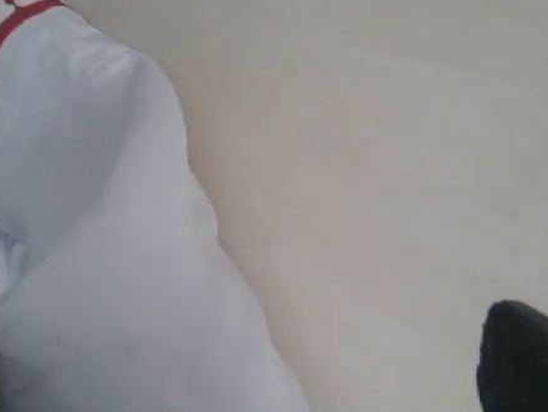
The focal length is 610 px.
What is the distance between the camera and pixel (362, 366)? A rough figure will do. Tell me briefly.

That's 27 centimeters.

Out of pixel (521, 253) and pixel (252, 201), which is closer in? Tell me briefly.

Pixel (521, 253) sits closer.

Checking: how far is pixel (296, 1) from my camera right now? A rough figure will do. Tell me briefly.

35 centimeters.

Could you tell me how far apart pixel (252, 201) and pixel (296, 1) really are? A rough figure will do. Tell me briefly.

About 12 centimeters.

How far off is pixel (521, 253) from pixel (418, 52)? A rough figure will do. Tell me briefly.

11 centimeters

